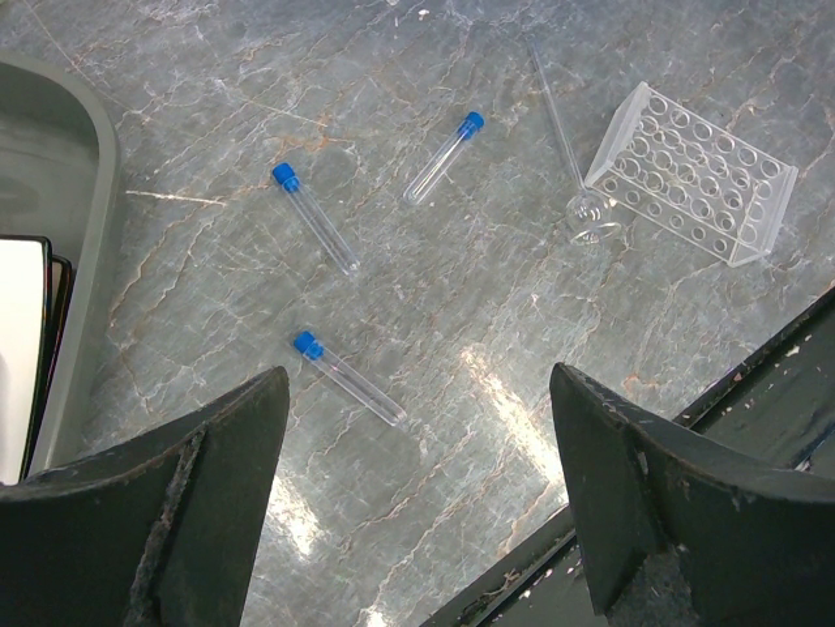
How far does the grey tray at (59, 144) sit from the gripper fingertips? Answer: 314 millimeters
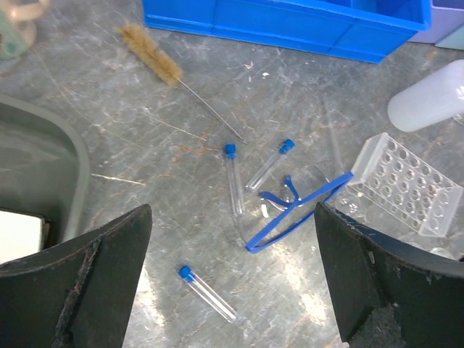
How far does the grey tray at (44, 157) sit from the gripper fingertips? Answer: 263 millimeters
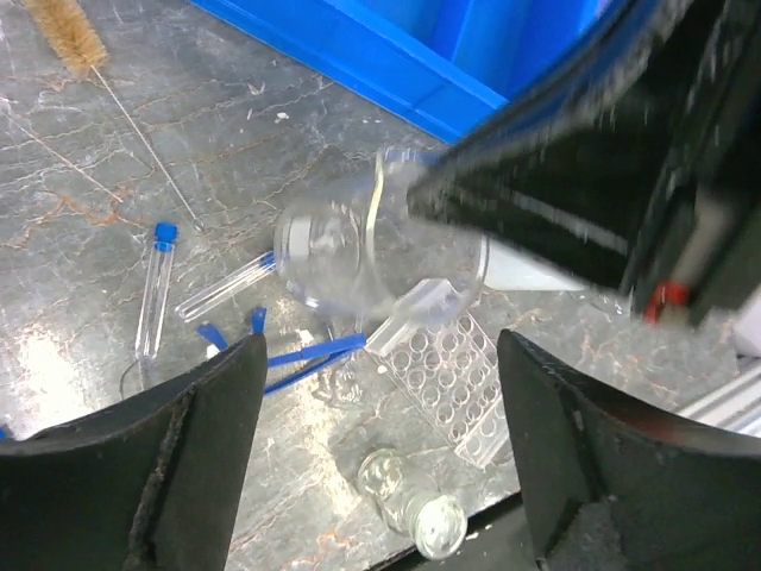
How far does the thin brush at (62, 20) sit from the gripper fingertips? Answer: 277 millimeters
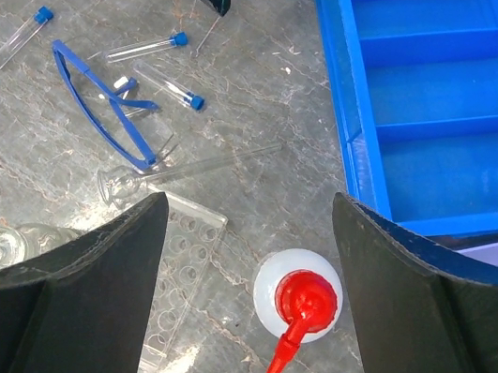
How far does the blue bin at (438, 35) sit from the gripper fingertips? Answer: 281 millimeters
